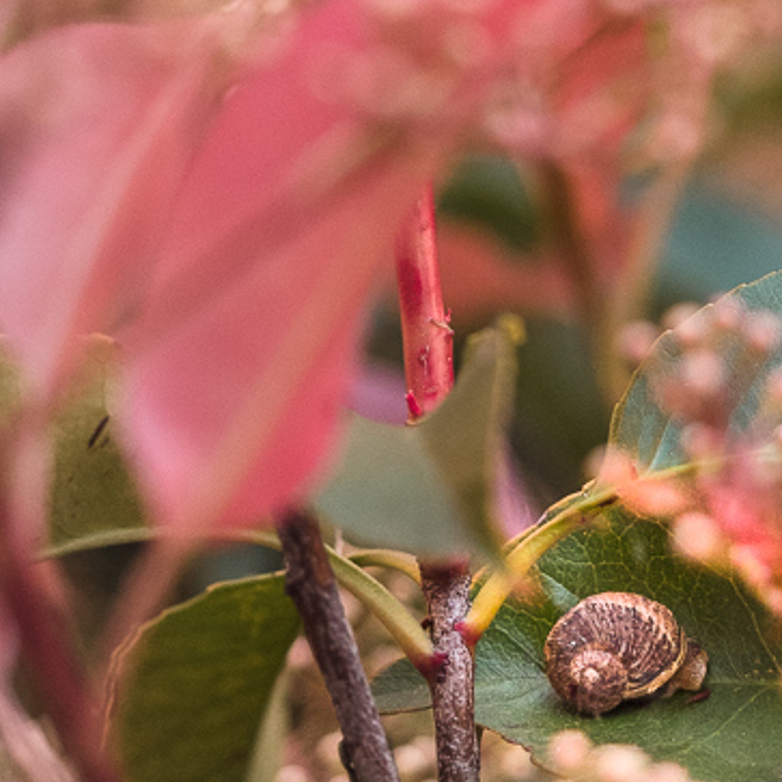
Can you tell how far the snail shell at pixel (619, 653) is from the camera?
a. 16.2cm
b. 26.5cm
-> b.
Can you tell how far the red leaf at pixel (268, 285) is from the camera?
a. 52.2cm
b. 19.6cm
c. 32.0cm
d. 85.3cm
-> b.
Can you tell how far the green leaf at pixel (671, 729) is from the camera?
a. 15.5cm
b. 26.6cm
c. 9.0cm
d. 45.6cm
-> b.
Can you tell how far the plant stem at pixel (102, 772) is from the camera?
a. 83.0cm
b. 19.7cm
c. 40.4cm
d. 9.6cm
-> b.
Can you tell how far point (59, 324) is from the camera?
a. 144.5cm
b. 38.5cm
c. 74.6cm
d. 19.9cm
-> d.
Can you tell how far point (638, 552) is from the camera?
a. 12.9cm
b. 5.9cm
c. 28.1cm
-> c.
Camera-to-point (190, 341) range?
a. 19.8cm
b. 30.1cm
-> a.
